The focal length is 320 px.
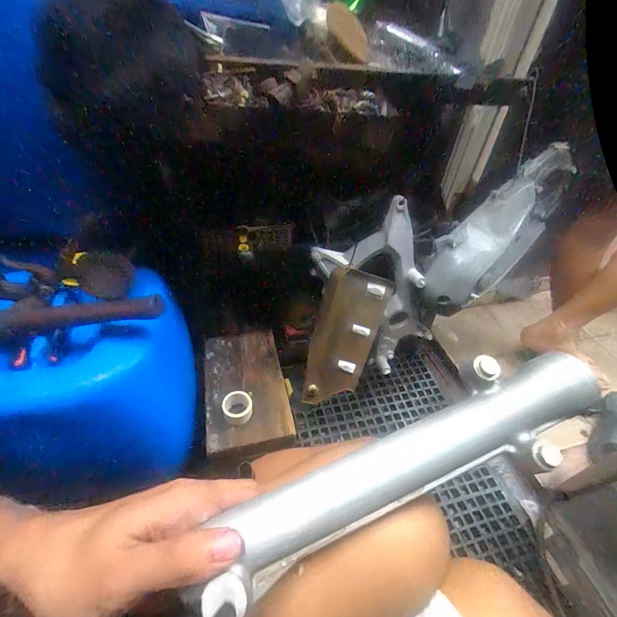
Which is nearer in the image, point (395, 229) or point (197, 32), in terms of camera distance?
point (197, 32)

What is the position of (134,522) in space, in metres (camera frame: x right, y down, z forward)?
(-0.096, 0.118, 0.174)

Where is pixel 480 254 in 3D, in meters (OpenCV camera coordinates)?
(0.353, -0.110, 0.645)

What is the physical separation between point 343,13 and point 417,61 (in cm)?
18.2

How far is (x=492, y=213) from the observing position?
2.137ft

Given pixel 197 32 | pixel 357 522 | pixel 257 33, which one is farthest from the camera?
pixel 257 33

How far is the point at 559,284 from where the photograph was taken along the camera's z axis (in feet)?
2.82

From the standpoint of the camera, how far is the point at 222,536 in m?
0.17

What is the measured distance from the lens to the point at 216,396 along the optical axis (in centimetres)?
61.9

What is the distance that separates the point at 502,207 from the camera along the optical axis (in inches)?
25.48

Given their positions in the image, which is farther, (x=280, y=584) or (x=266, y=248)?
(x=266, y=248)

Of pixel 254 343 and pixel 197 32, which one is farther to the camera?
pixel 254 343

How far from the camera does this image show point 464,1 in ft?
2.01

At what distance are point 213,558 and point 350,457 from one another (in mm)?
93

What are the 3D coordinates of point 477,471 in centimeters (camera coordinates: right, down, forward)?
(39.3, 38.0, 73.5)

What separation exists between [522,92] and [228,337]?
728mm

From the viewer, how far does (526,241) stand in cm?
70.2

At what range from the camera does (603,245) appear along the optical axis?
0.78 m

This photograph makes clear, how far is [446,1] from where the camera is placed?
593mm

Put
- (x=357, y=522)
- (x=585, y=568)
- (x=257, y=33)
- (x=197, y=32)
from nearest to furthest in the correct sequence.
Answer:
(x=357, y=522), (x=197, y=32), (x=257, y=33), (x=585, y=568)

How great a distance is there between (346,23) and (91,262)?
0.64m

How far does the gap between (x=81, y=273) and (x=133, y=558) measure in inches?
17.50

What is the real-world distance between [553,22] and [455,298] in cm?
61.6
